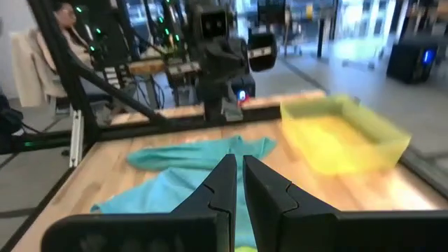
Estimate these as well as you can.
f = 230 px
how far do I still have to push forward to be even with the light blue microfiber towel @ (185, 161)
Options: 23.9 centimetres | 35.6 centimetres | 16.0 centimetres
35.6 centimetres
The light blue microfiber towel @ (185, 161) is on the left or the right of the end effector?
Options: left | right
left
